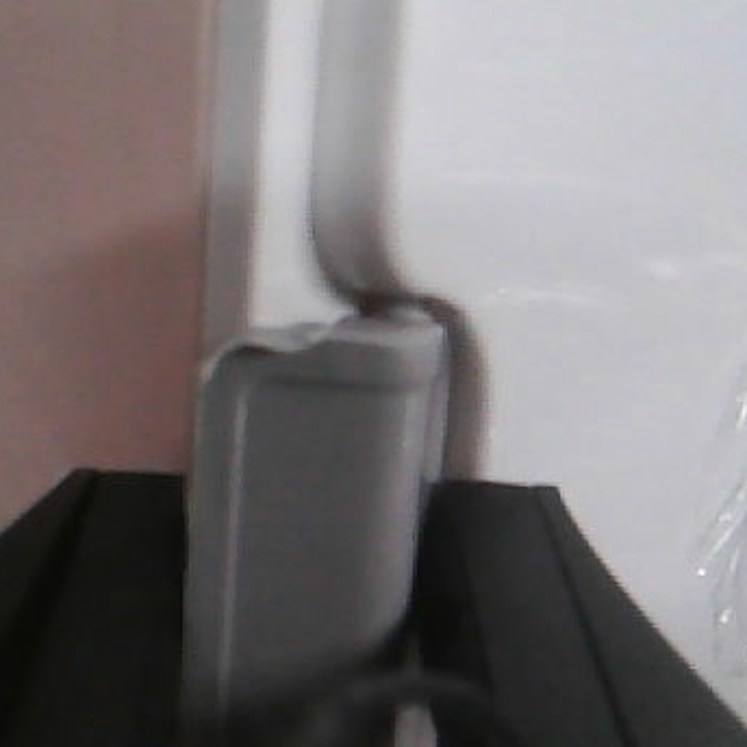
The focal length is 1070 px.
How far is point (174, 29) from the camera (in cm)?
9.9
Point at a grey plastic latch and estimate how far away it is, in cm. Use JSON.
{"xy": [322, 420], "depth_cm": 9.1}
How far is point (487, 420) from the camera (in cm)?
11.7
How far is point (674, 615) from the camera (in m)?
0.168
